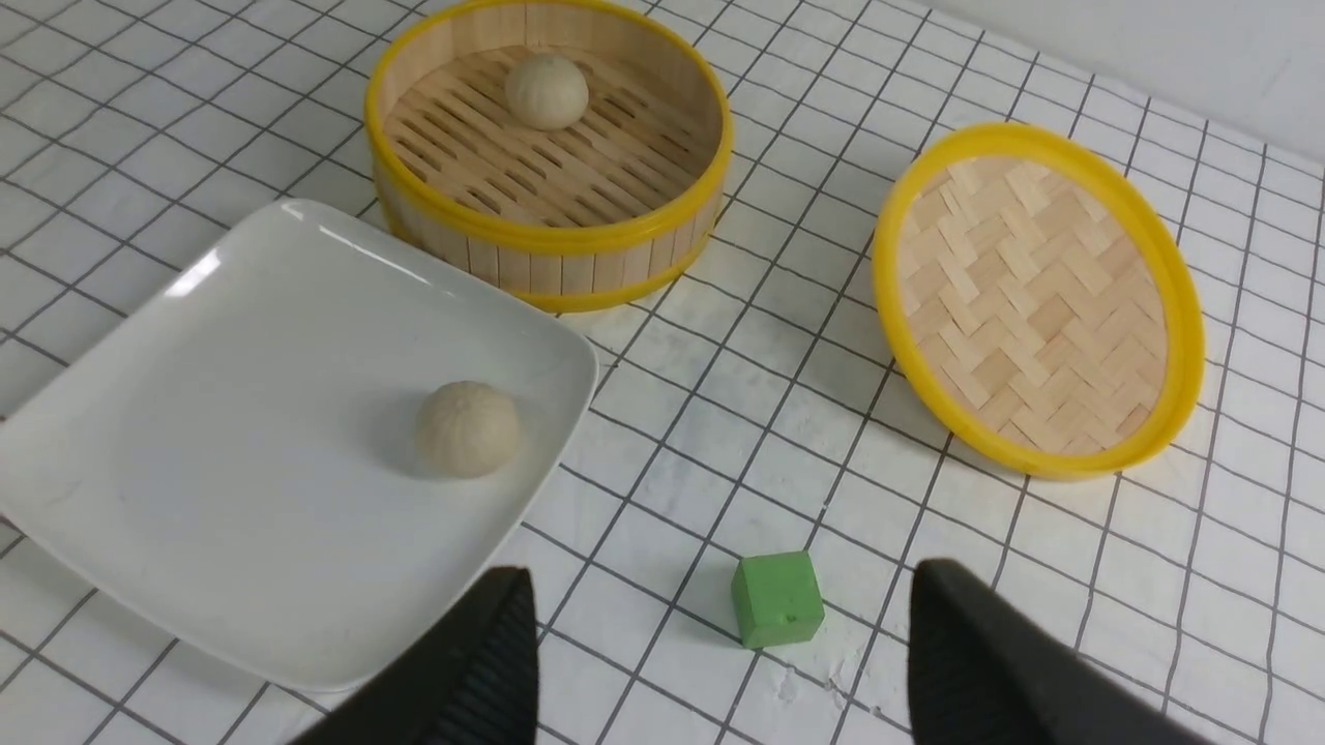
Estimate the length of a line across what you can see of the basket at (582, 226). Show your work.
Real size: about 20.9 cm
Opposite edges: (372, 156), (730, 156)
Size in pixels = 730 - 372 = 358 px
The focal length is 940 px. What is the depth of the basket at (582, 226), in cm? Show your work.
Depth = focal length * real size / size in pixels = 940 * 20.9 / 358 = 54.9 cm
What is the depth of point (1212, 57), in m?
0.73
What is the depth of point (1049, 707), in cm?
8.1
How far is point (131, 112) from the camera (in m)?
0.62
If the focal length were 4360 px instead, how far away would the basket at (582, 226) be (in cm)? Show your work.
Depth = focal length * real size / size in pixels = 4360 * 20.9 / 358 = 254.5 cm
